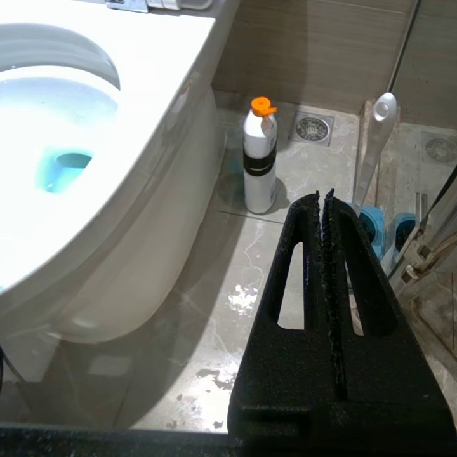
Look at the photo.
### Keeping the floor drain at x=312, y=124 where it is, which way must the toilet at x=47, y=148 be moved to reach it, right or left?
right

### When the toilet at x=47, y=148 is moved over to the floor drain at x=312, y=124, does it end up farther from the camera or closer to it?
farther

### The toilet at x=47, y=148 is the destination. Which way should the white cleaner bottle at x=259, y=124 be pushed: left or right?
left

